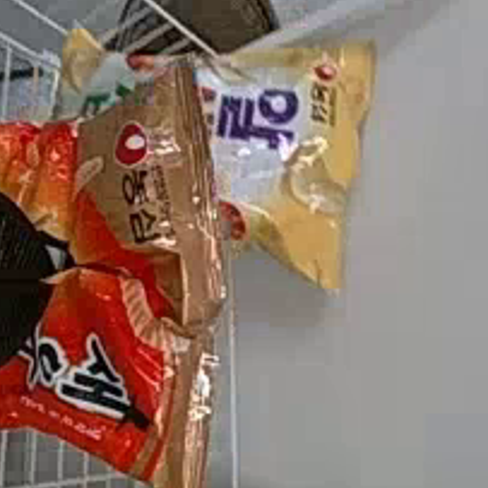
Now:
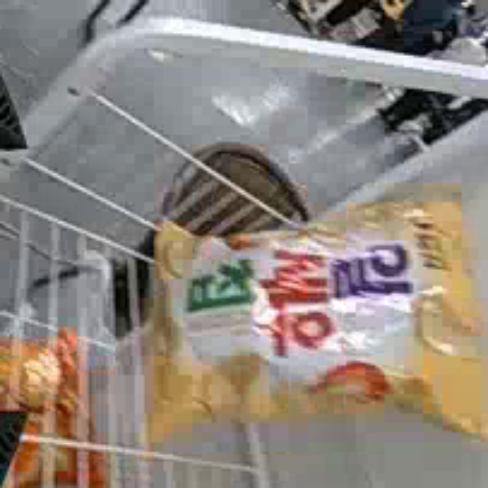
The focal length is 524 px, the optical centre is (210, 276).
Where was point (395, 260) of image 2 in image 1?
[284, 107]
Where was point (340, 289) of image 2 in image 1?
[224, 128]
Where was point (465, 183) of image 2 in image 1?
[378, 40]
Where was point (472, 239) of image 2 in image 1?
[373, 98]
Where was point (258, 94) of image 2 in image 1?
out of view
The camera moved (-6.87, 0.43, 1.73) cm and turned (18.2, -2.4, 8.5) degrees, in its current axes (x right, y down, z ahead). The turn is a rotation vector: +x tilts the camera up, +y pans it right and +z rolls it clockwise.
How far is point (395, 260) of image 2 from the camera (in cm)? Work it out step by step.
Same point in image 1: (284, 107)
Lens distortion: small
With the camera's turn undone = (284, 107) rotated by (-18.2, 2.4, -8.5) degrees = (290, 268)
Disparity in x = 290 − 395 = -105 px
Pixels from centre = 290 − 210 = 80 px
Depth = (focal length × move right − pixels from centre × move ahead) ÷ disparity = (524 × (-6.87) − 80 × 1.73) ÷ (-105) = (-3599.88 − 138.4) ÷ (-105) = -3738.28 ÷ (-105) = 35.6 cm
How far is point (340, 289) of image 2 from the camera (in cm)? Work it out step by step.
Same point in image 1: (224, 128)
Lens distortion: small
With the camera's turn undone = (224, 128) rotated by (-18.2, 2.4, -8.5) degrees = (236, 296)
Disparity in x = 236 − 340 = -104 px
Pixels from centre = 236 − 210 = 26 px
Depth = (focal length × move right − pixels from centre × move ahead) ÷ disparity = (524 × (-6.87) − 26 × 1.73) ÷ (-104) = (-3599.88 − 44.98) ÷ (-104) = -3644.86 ÷ (-104) = 35.0 cm
